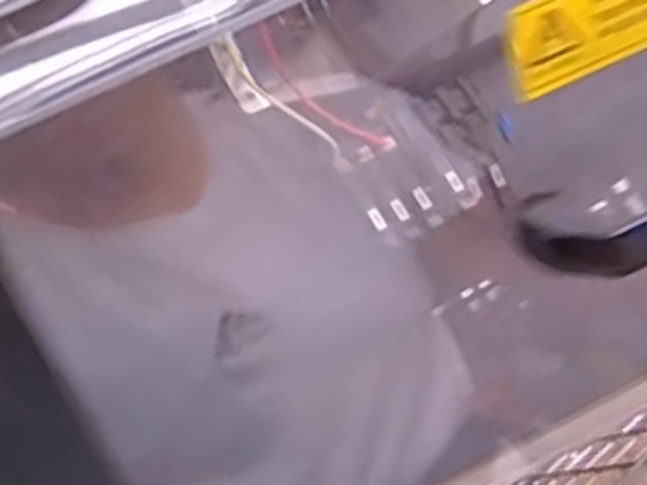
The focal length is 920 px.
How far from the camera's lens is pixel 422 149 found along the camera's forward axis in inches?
22.91

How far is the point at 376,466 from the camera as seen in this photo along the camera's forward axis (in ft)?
1.918

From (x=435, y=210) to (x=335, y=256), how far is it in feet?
0.230

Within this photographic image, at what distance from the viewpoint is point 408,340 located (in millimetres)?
601

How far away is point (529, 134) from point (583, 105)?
44 mm

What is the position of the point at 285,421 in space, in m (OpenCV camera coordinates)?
(-0.024, 0.111, 0.570)

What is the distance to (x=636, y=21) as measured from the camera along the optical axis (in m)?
0.351

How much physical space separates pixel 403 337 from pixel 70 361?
21.3cm

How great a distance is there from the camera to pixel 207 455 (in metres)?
0.561

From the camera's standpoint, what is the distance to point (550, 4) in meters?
0.336

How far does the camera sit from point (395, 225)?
0.562 m

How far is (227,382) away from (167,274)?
80 millimetres

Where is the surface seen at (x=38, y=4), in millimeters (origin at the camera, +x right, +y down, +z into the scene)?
(-198, -167, 621)

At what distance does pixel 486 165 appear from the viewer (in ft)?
1.944

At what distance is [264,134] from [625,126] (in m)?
0.236

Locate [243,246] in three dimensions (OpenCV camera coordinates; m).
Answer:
(-0.053, 0.003, 0.599)

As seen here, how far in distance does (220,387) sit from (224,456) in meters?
0.043

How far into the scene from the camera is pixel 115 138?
23.87 inches
